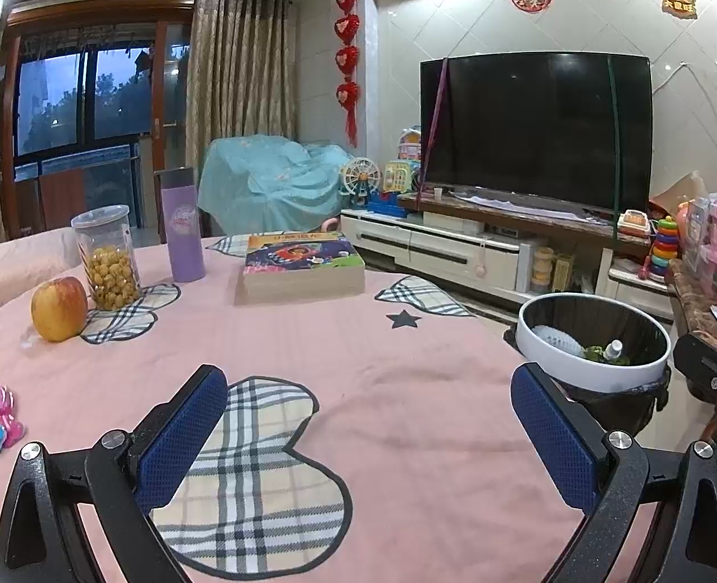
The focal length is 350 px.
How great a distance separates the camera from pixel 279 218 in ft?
6.29

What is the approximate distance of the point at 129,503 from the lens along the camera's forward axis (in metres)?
0.05

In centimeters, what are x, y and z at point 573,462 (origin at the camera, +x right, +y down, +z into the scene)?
(5.1, 4.2, 6.5)

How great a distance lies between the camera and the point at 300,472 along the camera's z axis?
0.22 meters

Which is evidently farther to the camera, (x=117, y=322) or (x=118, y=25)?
(x=118, y=25)

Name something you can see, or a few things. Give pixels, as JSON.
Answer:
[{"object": "apple", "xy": [59, 308]}]

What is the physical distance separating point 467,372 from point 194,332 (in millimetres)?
316

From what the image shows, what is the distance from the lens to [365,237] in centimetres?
198.4

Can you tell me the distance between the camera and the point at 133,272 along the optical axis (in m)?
0.46

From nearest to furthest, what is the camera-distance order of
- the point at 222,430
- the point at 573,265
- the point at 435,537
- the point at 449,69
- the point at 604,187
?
the point at 435,537
the point at 222,430
the point at 604,187
the point at 573,265
the point at 449,69

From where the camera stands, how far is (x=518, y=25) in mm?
1259

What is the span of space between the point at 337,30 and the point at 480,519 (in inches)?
103.12

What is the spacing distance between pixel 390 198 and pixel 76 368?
1.79m

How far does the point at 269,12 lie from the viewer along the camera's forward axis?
2.16 m

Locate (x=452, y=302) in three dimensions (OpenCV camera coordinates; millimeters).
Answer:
(131, 16, 477)

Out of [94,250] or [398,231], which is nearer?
[94,250]

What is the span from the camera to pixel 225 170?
6.981 feet

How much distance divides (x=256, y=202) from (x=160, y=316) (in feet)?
5.31
